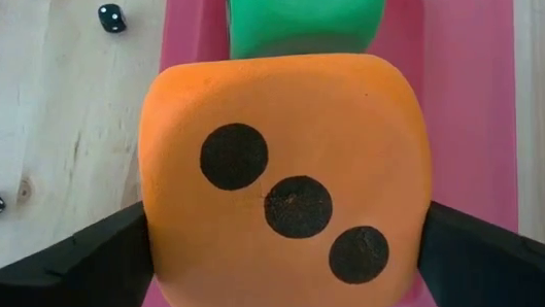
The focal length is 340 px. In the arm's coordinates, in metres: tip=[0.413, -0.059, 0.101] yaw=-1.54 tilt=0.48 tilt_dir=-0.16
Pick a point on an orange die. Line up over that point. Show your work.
Orange die: at (283, 192)
Where the gripper would land: (286, 206)
Error right in the image ≈ -0.006 m
Error up in the image ≈ 0.005 m
Image right, in the arm's axes = (cos(yaw), sin(yaw)) = (cos(-1.54), sin(-1.54)) = (0.031, -1.000)
Image up, in the arm's axes = (-sin(yaw), cos(yaw)) = (1.000, 0.031)
Move = error right * image right + error up * image up = -0.006 * (0.031, -1.000) + 0.005 * (1.000, 0.031) = (0.005, 0.006) m
Goal = tip + move = (0.413, -0.059) + (0.005, 0.006) = (0.418, -0.053) m
Length of the move = sqrt(0.005^2 + 0.006^2) = 0.008 m
Lined up to begin with (within 0.02 m)? 0.008 < 0.02, so yes
